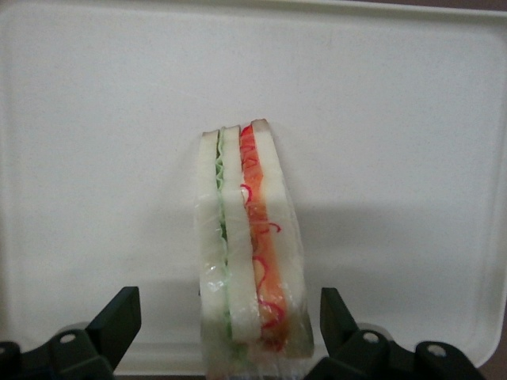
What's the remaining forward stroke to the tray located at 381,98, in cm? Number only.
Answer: 7.5
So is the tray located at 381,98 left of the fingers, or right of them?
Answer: right
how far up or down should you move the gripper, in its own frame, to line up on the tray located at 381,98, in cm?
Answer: up 11.0
